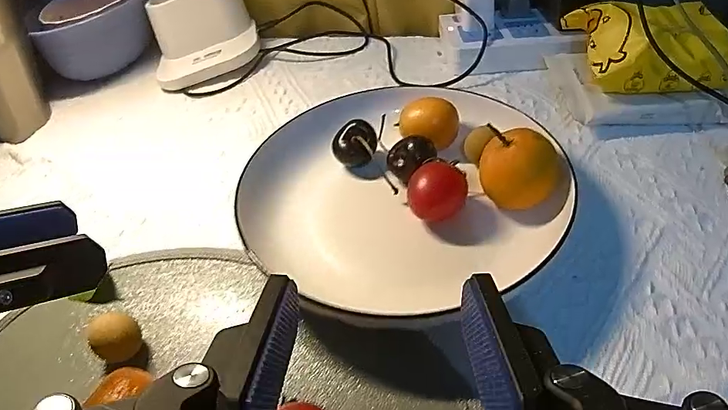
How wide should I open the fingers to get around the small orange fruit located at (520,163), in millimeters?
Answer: I'd say 43 mm.
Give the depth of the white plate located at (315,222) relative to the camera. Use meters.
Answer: 0.256 m or so.
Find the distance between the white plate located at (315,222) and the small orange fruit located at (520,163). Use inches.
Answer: My estimate is 4.5 in.
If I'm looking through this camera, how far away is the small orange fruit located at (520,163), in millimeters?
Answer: About 226 mm.
